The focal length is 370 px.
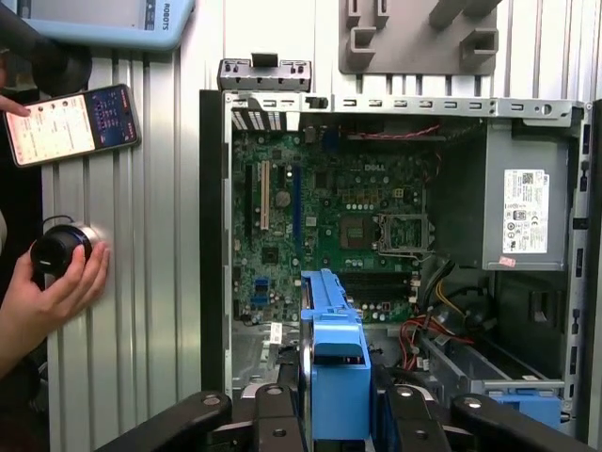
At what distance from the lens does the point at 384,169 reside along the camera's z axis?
475 millimetres

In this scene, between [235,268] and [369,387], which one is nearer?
[369,387]

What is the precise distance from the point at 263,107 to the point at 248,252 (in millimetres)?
212

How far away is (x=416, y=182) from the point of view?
477mm

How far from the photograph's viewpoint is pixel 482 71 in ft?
1.595

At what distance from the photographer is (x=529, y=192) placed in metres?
0.341

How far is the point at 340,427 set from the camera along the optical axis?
12.9cm

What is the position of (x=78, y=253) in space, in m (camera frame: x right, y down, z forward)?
(-0.271, 0.028, 0.449)

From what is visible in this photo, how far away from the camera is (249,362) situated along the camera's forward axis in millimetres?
402

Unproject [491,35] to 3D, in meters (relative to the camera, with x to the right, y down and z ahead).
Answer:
(0.231, -0.237, 0.447)

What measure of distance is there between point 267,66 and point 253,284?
0.260 m

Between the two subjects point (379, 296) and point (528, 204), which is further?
point (379, 296)

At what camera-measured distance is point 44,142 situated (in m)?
0.470

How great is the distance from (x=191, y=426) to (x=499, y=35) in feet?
1.904

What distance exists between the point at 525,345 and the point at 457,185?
0.667 feet

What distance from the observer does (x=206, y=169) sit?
317 millimetres

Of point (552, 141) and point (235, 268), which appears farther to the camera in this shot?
point (235, 268)

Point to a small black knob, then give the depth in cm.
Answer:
[55, 248], 44.3 cm

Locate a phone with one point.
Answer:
[71,125]
